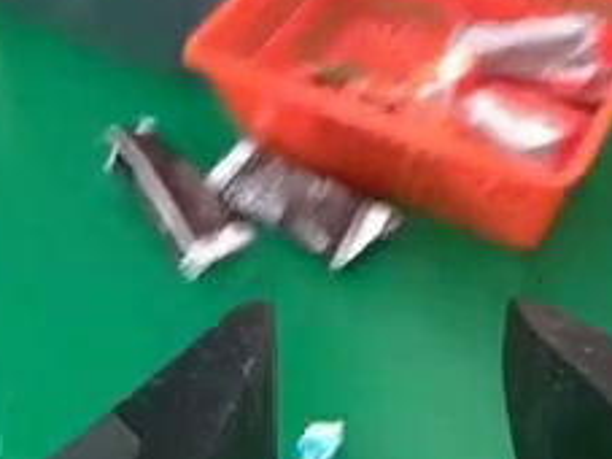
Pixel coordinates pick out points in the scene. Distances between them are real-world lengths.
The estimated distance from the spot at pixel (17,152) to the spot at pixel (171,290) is eleven centimetres.
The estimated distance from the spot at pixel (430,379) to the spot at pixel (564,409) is twenty-one centimetres.
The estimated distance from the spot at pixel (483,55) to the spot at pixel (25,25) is twenty-four centimetres.
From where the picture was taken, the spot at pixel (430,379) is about twenty-nine centimetres away.
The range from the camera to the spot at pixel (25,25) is forty-five centimetres.
